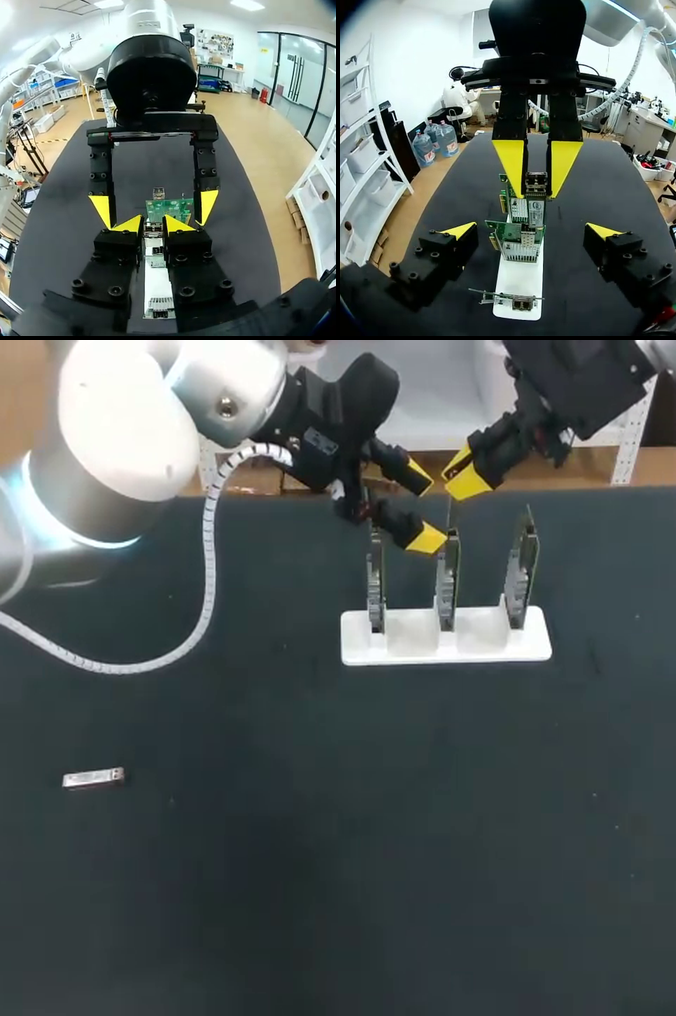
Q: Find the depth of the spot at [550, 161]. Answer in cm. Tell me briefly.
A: About 11.9 cm from the camera.
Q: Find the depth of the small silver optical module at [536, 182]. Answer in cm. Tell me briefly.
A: About 12.2 cm from the camera.
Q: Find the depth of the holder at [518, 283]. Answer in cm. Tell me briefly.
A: About 19.8 cm from the camera.
